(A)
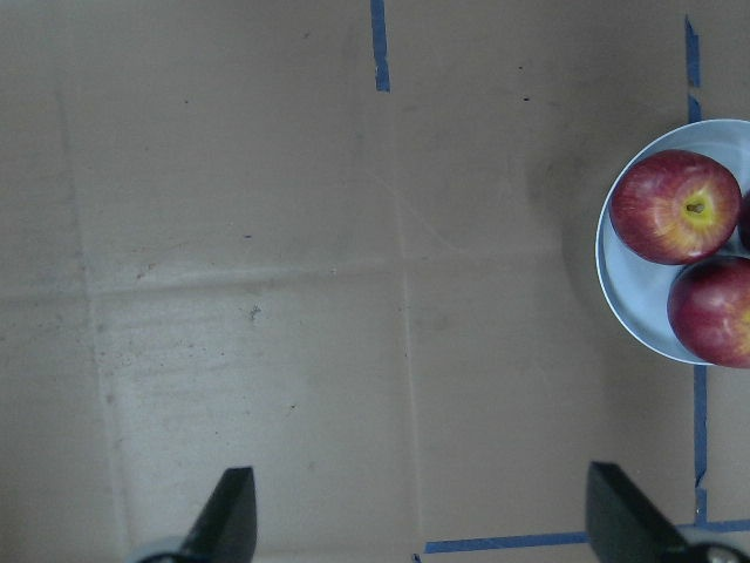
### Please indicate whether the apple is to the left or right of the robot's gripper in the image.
right

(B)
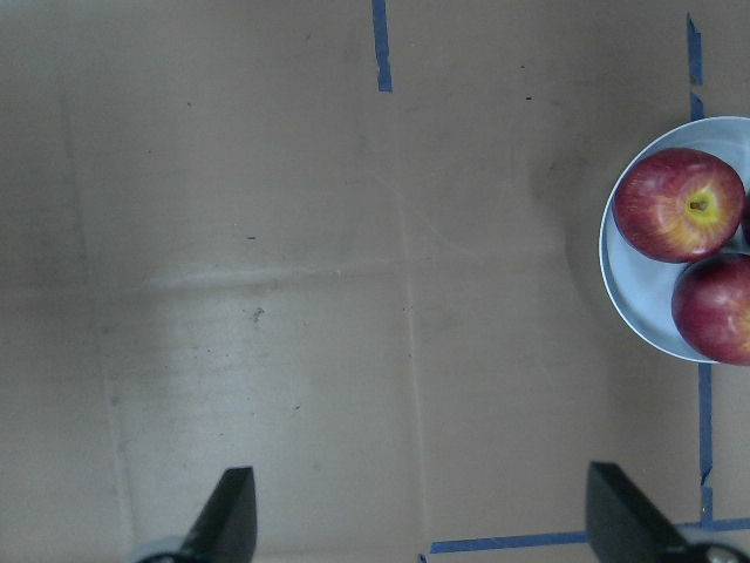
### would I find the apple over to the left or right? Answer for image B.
right

